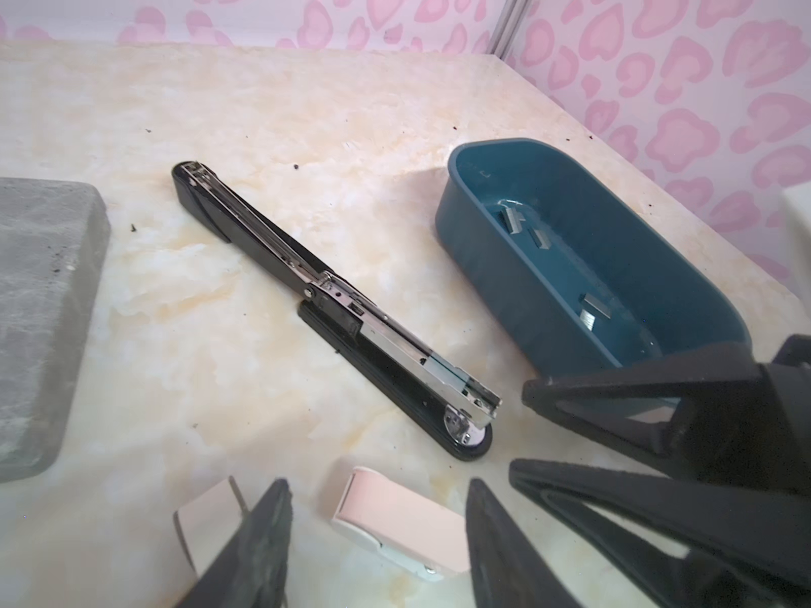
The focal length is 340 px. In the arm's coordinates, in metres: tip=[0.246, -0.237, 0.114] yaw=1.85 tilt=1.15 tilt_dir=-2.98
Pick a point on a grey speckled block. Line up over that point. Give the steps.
Grey speckled block: at (1, 277)
Spot straight below the gripper: (322, 543)
Error right in the picture ~ -0.175 m
Error up in the picture ~ 0.100 m
Picture right, in the arm's axes = (cos(yaw), sin(yaw)) = (cos(1.85), sin(1.85)) = (-0.276, 0.961)
Picture up, in the arm's axes = (-sin(yaw), cos(yaw)) = (-0.961, -0.276)
Move = error right * picture right + error up * picture up = -0.175 * (-0.276, 0.961) + 0.100 * (-0.961, -0.276) = (-0.048, -0.196) m
Target = tip + move = (0.246, -0.237) + (-0.048, -0.196) = (0.198, -0.433) m
Distance to move = sqrt((-0.048)**2 + (-0.196)**2) = 0.202 m
Lined up already (within 0.02 m)? 0.202 >= 0.02, so no
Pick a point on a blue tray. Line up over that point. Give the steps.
Blue tray: at (586, 269)
Spot straight below the gripper: (322, 543)
Error right in the picture ~ 0.249 m
Error up in the picture ~ 0.221 m
Picture right, in the arm's axes = (cos(yaw), sin(yaw)) = (cos(1.85), sin(1.85)) = (-0.276, 0.961)
Picture up, in the arm's axes = (-sin(yaw), cos(yaw)) = (-0.961, -0.276)
Move = error right * picture right + error up * picture up = 0.249 * (-0.276, 0.961) + 0.221 * (-0.961, -0.276) = (-0.281, 0.178) m
Target = tip + move = (0.246, -0.237) + (-0.281, 0.178) = (-0.035, -0.059) m
Distance to move = sqrt((-0.281)**2 + 0.178**2) = 0.333 m
Lined up already (within 0.02 m)? 0.333 >= 0.02, so no
